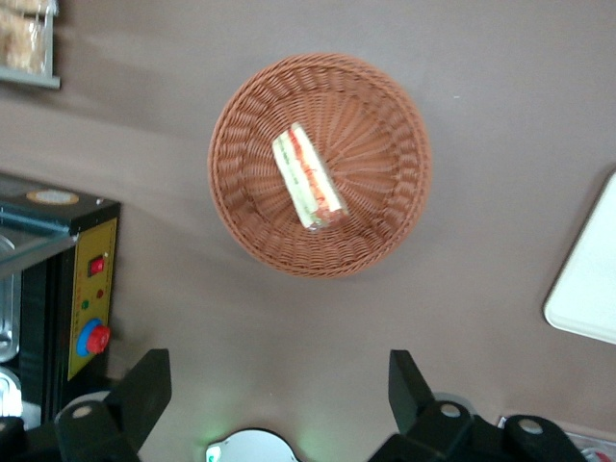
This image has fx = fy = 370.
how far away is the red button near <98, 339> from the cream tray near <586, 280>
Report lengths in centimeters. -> 74.4 centimeters
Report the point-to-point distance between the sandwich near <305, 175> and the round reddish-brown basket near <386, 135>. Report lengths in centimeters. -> 13.9 centimeters
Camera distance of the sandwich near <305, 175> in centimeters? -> 45.7 centimeters
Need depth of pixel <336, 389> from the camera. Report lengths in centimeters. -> 64.7 centimeters
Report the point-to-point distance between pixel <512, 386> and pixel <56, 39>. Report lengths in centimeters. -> 87.5 centimeters
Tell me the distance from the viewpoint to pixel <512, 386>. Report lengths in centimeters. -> 62.7 centimeters
